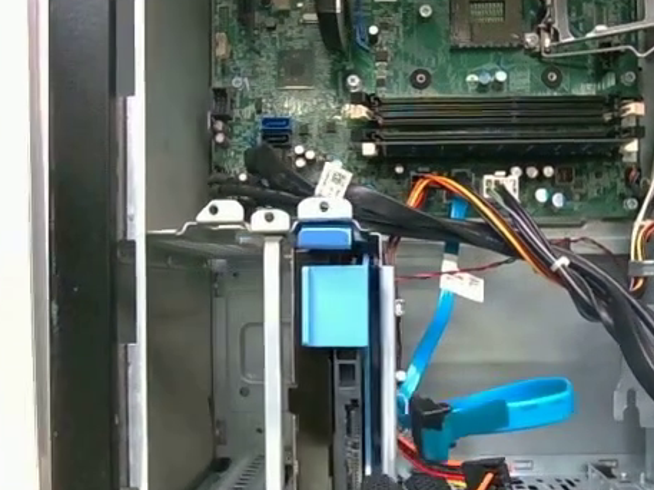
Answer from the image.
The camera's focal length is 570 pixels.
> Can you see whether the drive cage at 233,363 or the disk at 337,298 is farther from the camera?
The drive cage, I'd say.
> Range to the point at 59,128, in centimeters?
I'd say 17.7 centimeters.
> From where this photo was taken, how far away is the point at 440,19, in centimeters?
It's 33.0 centimeters away.
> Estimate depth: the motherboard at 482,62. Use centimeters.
I'd say 32.6 centimeters.
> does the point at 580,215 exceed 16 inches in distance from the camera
no
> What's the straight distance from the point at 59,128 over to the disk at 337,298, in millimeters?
I'd say 98 millimeters.
